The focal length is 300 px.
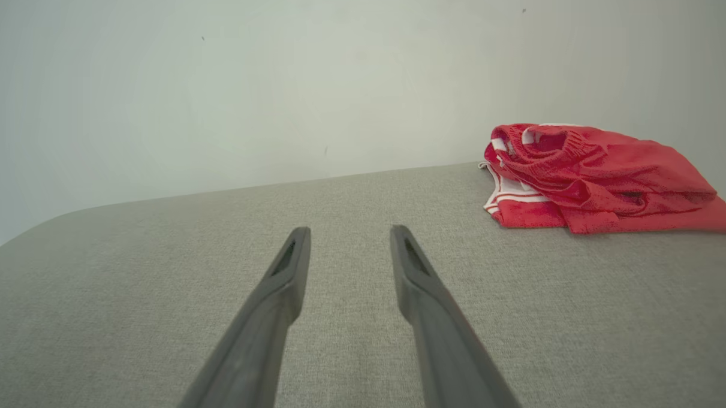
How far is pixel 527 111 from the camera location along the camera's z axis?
1.907ft

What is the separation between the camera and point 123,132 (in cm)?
65.7

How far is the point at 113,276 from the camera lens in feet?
0.995

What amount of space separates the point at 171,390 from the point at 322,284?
0.130m

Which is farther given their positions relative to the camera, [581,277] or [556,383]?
[581,277]

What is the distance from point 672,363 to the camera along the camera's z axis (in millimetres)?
161

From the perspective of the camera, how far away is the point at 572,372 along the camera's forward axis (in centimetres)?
16.8

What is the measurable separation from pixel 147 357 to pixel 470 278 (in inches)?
10.35

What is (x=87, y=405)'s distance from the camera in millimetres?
187

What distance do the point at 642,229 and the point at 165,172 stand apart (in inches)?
33.30

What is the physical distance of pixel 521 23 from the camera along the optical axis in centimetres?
52.4

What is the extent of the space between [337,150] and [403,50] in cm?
22.6

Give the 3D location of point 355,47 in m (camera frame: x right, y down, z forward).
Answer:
(-0.014, -0.286, 0.558)

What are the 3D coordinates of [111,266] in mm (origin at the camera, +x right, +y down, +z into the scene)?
(-286, 71, 320)

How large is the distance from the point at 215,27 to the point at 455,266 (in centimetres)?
60.4

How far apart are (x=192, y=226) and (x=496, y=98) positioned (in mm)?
566

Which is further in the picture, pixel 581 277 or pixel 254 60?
pixel 254 60

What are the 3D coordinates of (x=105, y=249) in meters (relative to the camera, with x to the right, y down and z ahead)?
(-0.326, 0.057, 0.358)

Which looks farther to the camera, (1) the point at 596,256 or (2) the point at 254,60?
(2) the point at 254,60

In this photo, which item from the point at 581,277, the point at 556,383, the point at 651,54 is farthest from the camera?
the point at 651,54

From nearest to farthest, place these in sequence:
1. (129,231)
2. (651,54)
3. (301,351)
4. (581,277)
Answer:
(301,351), (581,277), (129,231), (651,54)

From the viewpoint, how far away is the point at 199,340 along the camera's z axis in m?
0.219

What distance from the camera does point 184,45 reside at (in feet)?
1.883
